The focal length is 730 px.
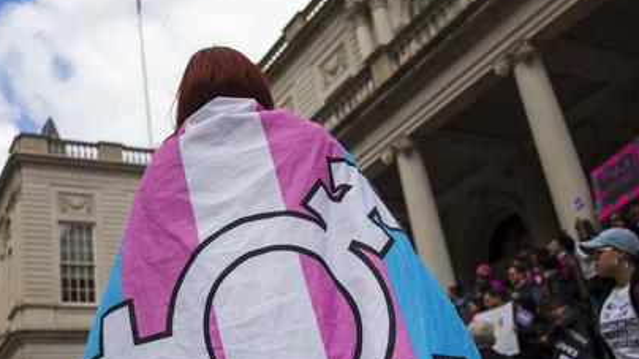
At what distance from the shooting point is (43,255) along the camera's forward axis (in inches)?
1129

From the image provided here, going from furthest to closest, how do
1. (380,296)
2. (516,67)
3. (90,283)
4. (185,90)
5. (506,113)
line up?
1. (90,283)
2. (506,113)
3. (516,67)
4. (185,90)
5. (380,296)

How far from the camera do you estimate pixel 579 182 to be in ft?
39.2

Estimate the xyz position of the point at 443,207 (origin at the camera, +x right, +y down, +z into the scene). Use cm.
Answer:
(352, 80, 2108)

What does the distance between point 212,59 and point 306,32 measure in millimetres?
20466

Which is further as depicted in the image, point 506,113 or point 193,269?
point 506,113

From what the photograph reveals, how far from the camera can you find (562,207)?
39.0 ft

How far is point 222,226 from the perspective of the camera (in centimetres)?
203

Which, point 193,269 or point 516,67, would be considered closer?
point 193,269

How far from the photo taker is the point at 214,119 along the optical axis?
7.25 feet

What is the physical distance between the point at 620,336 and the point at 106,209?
92.5ft

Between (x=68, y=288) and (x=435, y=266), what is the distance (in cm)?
1894

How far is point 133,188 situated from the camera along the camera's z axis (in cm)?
3176

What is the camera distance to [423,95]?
51.1 feet

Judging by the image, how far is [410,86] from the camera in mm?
15846

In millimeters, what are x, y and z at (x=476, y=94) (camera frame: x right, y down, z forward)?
(3102, -1699, 14548)

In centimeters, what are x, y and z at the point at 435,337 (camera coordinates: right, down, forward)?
(30, 41, 192)

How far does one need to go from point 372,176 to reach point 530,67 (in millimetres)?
5917

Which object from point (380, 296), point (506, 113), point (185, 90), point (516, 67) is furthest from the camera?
point (506, 113)

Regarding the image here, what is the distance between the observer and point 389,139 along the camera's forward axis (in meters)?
16.6

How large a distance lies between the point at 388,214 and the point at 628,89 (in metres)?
15.0

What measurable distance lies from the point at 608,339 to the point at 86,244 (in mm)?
27681

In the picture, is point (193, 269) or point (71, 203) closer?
point (193, 269)
